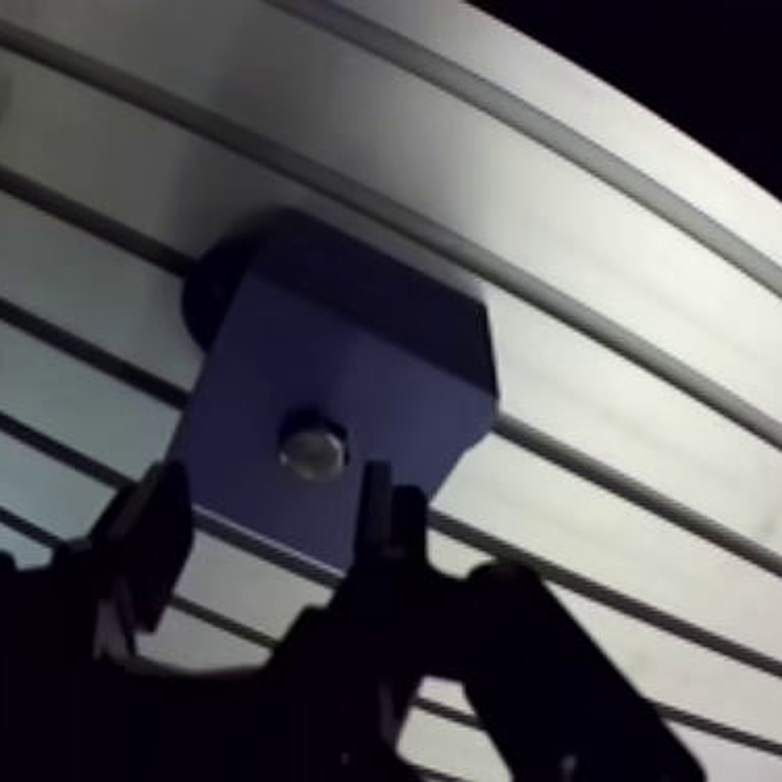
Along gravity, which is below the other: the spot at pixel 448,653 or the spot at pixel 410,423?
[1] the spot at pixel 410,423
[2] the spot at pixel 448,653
1
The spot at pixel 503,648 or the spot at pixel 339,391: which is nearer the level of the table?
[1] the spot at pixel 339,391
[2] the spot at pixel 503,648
1
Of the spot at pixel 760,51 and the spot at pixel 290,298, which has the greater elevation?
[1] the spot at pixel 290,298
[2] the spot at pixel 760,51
1
